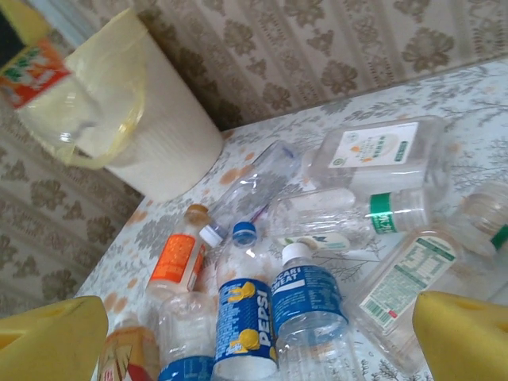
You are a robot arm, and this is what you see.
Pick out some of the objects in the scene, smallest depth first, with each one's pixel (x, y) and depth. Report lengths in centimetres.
1. clear plastic bottle: [457, 255], 21.2 cm
2. clear plastic bottle: [245, 351], 26.1 cm
3. clear plastic bottle: [339, 342], 27.5 cm
4. clear plastic bottle: [336, 219], 30.3 cm
5. clear plastic bottle: [391, 155], 31.4 cm
6. clear plastic bottle: [187, 321], 32.3 cm
7. clear plastic bottle: [130, 352], 33.8 cm
8. clear plastic bottle: [177, 269], 39.7 cm
9. yellow plastic bag: [88, 117], 45.0 cm
10. clear plastic bottle: [273, 169], 47.1 cm
11. white trash bin: [152, 132], 54.8 cm

